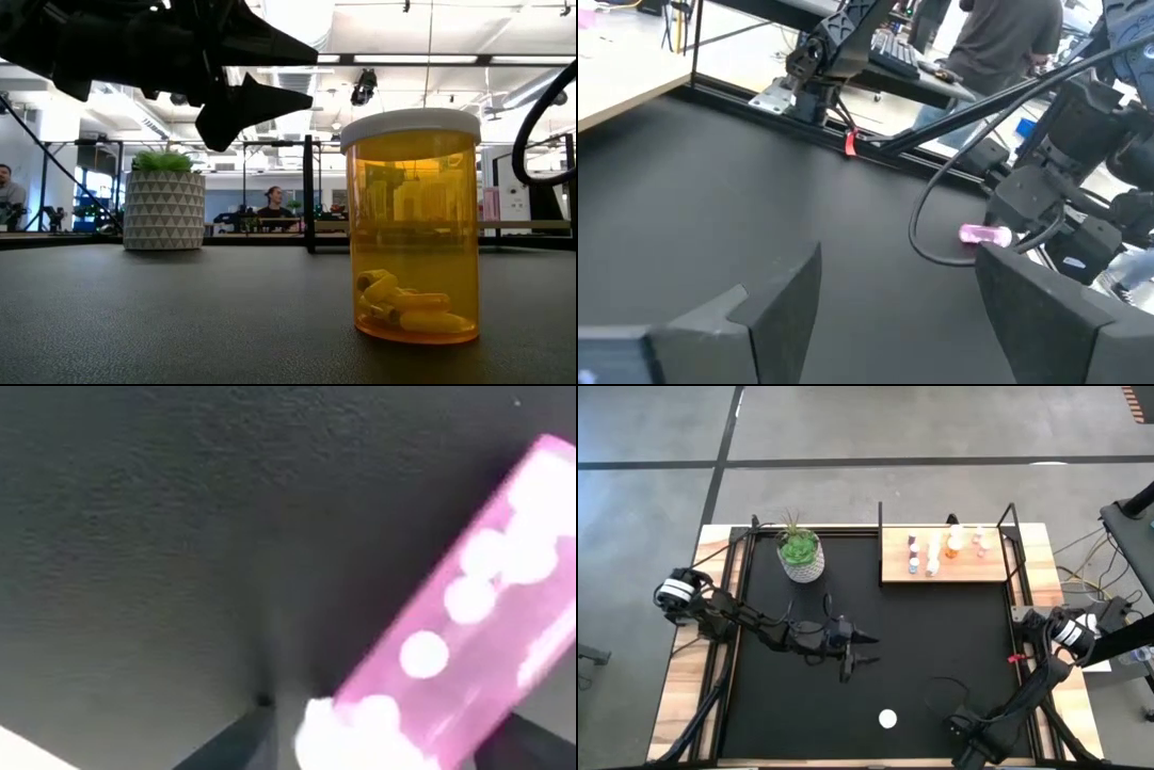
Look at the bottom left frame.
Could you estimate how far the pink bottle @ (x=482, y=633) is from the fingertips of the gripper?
3.7cm
